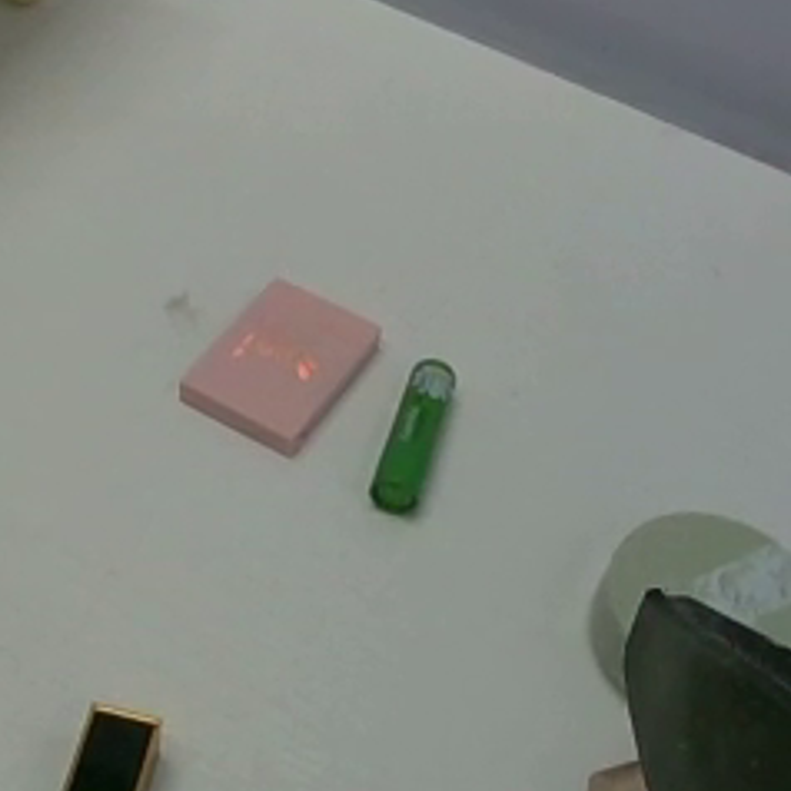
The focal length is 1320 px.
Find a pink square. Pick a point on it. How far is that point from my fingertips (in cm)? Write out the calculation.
Where the fingertips would meet: at (228, 621), depth ≈ 14.9 cm
Pink square: at (274, 377), depth ≈ 51.5 cm
Forward = object depth − fingertip depth = 51.5 − 14.9 = 36.6 cm
Right of the fingertips ≈ 1.8 cm
Down from the fingertips ≈ -4.4 cm
Distance = √(forward² + right² + down²) = √(36.6² + 1.8² + (-4.4)²) = 36.9 cm
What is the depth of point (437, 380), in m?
0.509
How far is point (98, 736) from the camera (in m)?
0.399
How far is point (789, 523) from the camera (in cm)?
49.5
